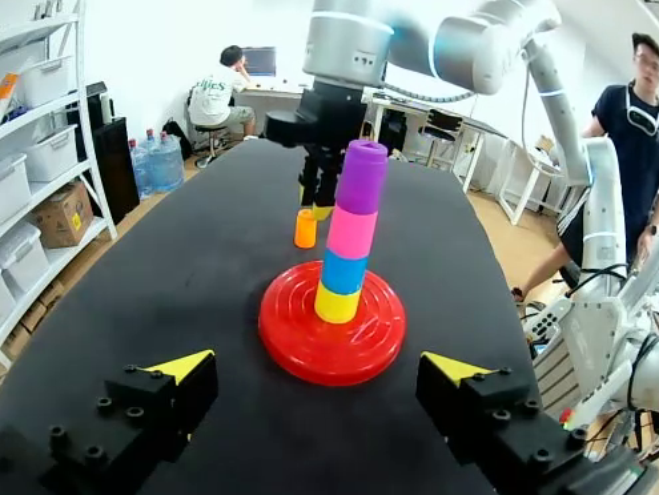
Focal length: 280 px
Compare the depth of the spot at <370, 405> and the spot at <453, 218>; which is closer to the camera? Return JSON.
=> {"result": "spot at <370, 405>"}
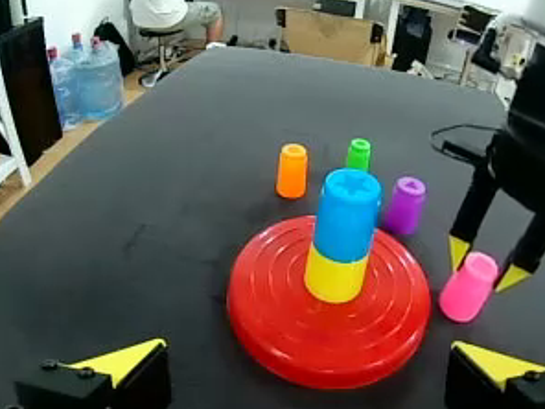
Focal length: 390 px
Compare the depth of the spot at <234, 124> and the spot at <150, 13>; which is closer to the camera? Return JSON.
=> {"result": "spot at <234, 124>"}
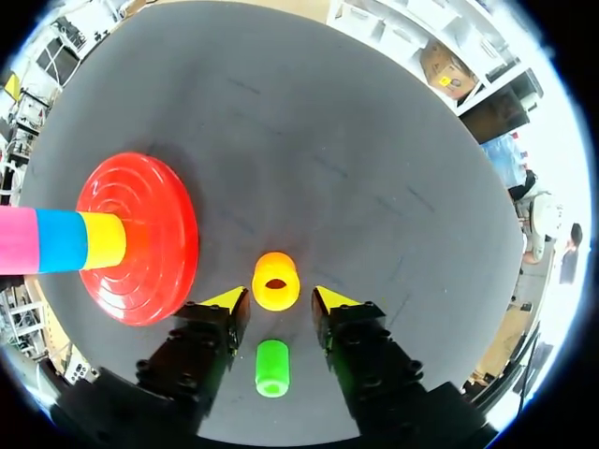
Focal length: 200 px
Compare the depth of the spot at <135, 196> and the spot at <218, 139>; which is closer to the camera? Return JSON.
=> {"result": "spot at <135, 196>"}
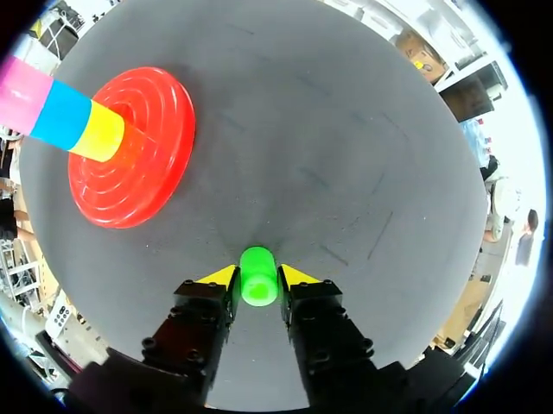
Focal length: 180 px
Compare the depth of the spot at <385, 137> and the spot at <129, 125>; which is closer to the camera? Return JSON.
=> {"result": "spot at <129, 125>"}
